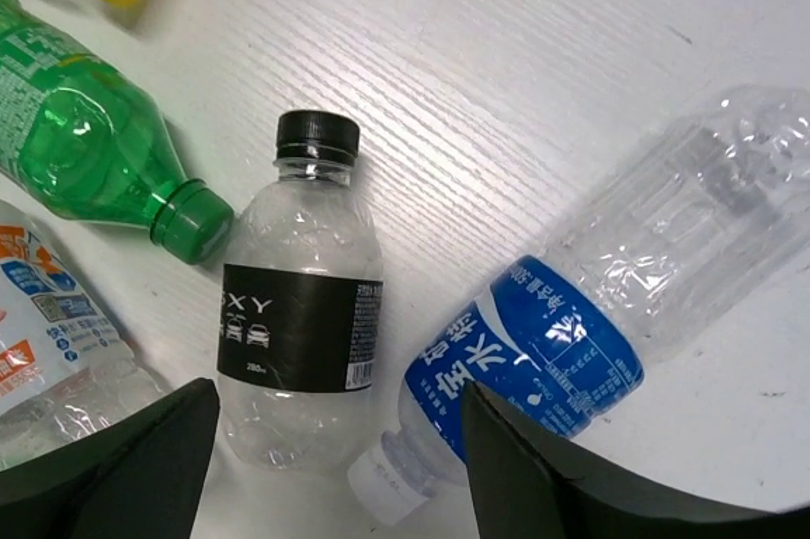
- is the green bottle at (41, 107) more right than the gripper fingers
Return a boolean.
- false
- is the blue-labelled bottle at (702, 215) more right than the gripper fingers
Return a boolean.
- true
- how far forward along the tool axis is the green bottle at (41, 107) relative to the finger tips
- approximately 10 cm
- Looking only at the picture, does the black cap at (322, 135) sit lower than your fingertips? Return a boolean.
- false
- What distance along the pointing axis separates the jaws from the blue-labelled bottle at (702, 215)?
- approximately 11 cm
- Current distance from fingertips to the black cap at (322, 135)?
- approximately 10 cm
